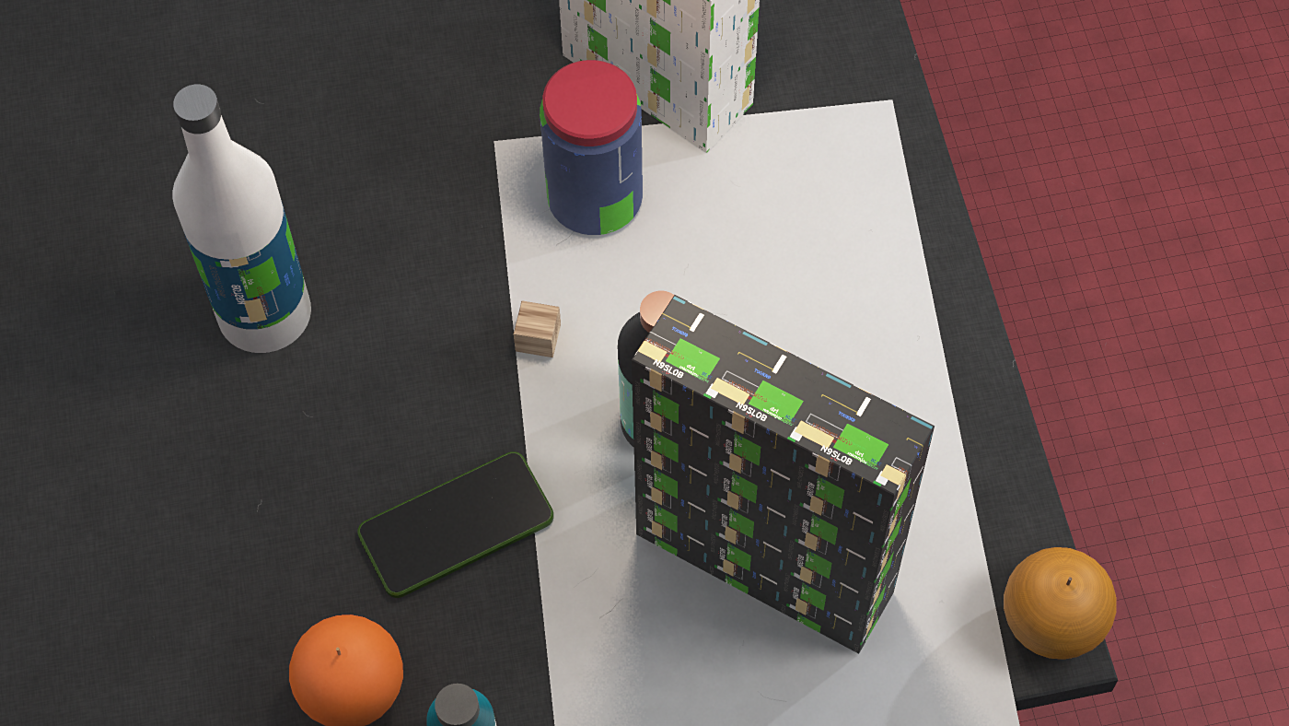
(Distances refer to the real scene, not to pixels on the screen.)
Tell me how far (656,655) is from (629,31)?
50.7cm

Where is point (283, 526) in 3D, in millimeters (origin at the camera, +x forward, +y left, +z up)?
(1727, 279, -126)

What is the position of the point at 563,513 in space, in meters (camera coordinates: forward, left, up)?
(1.730, 0.062, -0.116)

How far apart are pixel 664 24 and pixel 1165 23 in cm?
133.1

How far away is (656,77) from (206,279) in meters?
0.406

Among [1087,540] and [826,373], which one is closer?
[826,373]

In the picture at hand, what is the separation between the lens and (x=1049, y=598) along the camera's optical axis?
1617mm

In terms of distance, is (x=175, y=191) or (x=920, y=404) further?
(x=920, y=404)

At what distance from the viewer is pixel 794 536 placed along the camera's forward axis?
1.557 metres

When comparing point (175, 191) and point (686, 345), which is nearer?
point (686, 345)

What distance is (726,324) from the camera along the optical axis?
4.831 feet

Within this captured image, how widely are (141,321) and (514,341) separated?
0.995 ft

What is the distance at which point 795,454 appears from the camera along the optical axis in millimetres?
1445

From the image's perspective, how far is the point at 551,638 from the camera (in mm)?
1683

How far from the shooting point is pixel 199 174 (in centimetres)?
160.1

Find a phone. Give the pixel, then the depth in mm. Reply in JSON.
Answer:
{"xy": [455, 524], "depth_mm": 1717}

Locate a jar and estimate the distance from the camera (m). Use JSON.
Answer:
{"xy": [592, 146], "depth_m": 1.728}

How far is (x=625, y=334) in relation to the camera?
1.644m

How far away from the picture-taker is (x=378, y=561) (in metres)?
1.704
